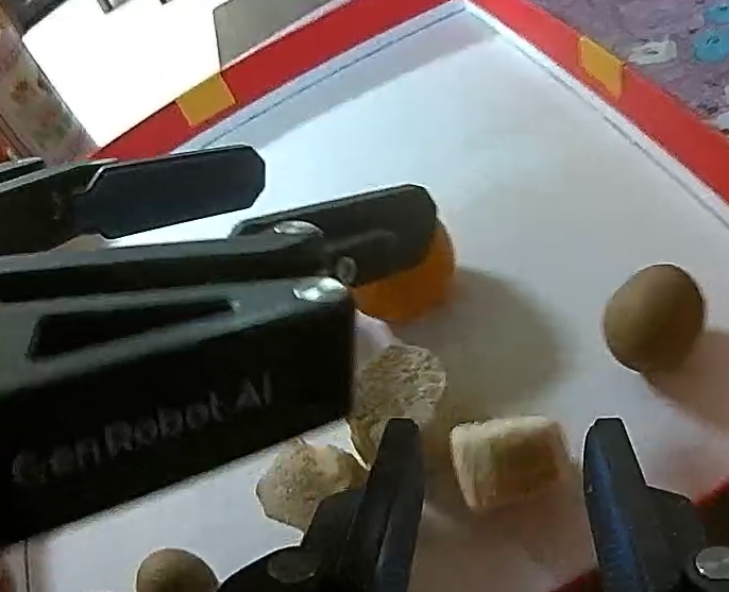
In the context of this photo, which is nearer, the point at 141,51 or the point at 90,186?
the point at 90,186

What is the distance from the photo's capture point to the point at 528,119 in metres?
0.223

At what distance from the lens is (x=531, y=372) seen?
16.3cm

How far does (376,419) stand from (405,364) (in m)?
0.015

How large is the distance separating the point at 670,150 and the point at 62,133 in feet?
2.004

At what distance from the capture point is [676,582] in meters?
0.068

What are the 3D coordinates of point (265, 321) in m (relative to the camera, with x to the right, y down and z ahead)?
(-0.012, 0.003, 0.077)

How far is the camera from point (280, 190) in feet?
0.831

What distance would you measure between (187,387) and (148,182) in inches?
4.16

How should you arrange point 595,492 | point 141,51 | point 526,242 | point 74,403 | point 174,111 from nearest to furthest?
point 74,403 → point 595,492 → point 526,242 → point 174,111 → point 141,51

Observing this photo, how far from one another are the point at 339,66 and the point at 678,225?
18.3 cm

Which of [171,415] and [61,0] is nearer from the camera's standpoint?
[171,415]

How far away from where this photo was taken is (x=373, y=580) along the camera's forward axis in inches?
3.08

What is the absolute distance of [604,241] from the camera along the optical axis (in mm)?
178

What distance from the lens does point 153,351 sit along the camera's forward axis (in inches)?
2.69

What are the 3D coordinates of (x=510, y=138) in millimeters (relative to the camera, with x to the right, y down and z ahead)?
(50, -55, 220)

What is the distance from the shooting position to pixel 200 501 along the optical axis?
180 millimetres

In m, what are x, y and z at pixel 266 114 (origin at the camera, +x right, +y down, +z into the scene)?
(-0.047, -0.082, 0.293)

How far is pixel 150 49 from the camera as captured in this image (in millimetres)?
2425

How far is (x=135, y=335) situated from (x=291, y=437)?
0.93 inches

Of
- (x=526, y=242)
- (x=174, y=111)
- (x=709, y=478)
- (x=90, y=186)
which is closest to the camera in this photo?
(x=709, y=478)

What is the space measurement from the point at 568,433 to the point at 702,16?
19.5cm

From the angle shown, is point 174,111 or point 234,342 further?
point 174,111
